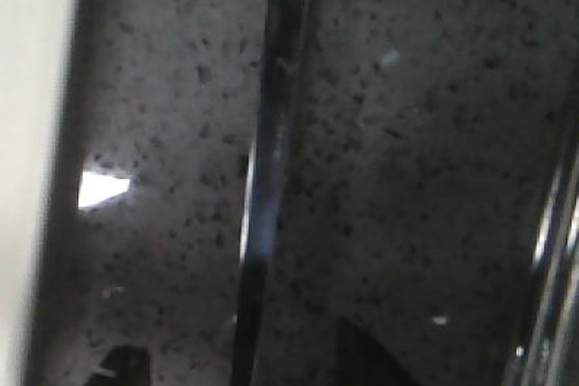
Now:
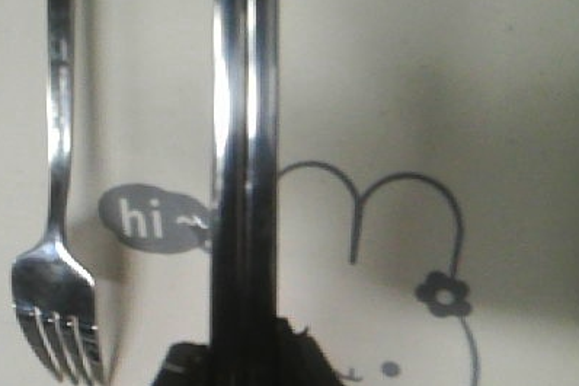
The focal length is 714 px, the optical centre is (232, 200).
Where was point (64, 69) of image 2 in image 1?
out of view
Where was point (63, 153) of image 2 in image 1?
out of view
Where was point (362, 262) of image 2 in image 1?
out of view
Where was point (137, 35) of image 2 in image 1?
out of view
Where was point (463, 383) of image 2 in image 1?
out of view
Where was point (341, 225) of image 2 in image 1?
out of view
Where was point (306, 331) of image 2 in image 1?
out of view
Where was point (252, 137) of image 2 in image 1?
out of view
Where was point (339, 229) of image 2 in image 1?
out of view
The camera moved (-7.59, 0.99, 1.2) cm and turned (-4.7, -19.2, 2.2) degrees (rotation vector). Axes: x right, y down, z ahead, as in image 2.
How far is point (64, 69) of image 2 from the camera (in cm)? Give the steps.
Same point in image 1: out of view, so can't triangulate
Estimated depth ≈ 17.7 cm
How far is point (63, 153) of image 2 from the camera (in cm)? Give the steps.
Same point in image 1: out of view, so can't triangulate
Estimated depth ≈ 18.3 cm
